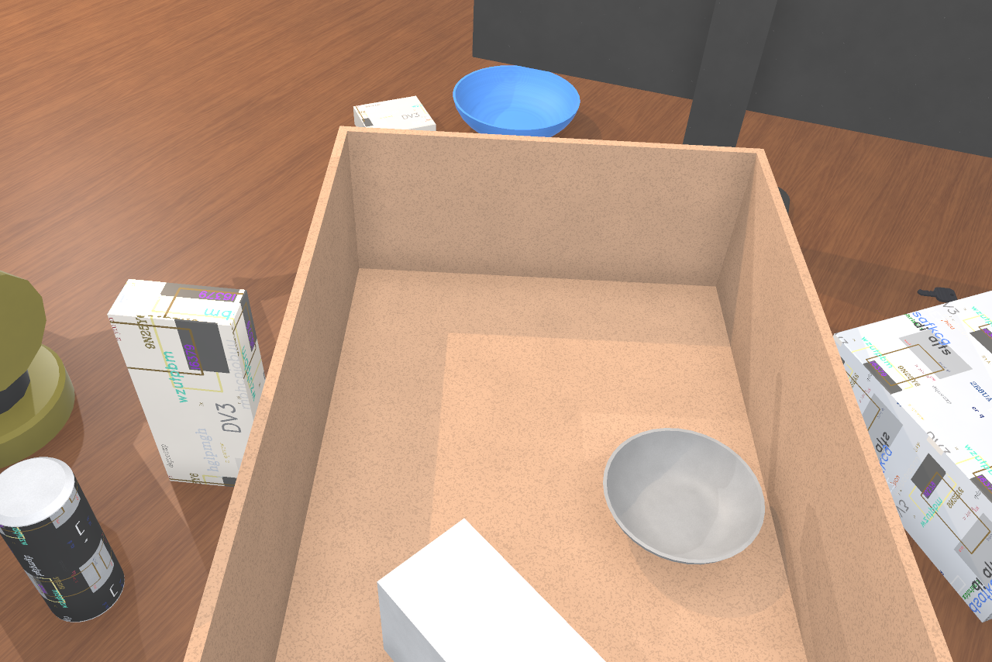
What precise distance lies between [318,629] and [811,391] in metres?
0.41

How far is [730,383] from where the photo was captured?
0.81 metres

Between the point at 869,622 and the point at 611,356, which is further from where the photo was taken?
the point at 611,356

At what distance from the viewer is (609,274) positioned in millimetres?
904

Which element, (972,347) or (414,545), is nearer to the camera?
(414,545)

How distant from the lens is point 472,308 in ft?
2.85

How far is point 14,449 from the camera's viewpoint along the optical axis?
699 millimetres

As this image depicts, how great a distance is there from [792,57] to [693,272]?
0.23m

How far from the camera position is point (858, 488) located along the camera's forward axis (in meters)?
0.55

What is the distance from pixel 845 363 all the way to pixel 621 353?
0.21 metres

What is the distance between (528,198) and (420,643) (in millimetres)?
455

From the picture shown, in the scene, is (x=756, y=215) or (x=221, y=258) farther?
(x=221, y=258)

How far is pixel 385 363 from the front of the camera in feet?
2.65

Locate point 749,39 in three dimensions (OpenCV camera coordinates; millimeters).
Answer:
(245, -282, 823)

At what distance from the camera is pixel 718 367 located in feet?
2.71

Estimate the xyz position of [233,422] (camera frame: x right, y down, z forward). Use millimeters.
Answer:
(-199, 69, 643)

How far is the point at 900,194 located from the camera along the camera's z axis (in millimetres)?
1059
